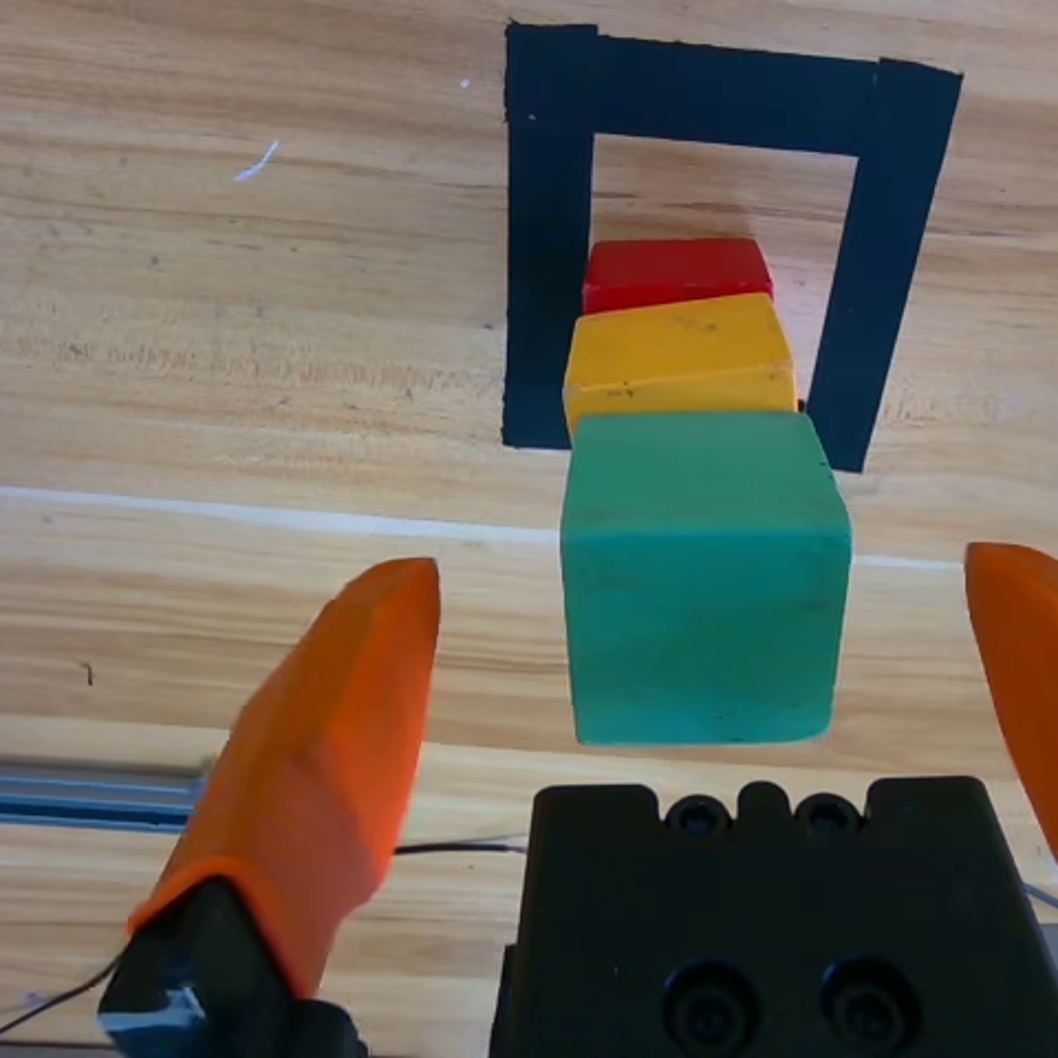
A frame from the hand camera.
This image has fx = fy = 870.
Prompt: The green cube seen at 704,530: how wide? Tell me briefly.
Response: roughly 0.039 metres

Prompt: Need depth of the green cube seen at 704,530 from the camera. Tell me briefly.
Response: Around 0.118 metres.

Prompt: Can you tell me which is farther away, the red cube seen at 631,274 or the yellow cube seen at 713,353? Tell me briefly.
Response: My answer is the red cube.

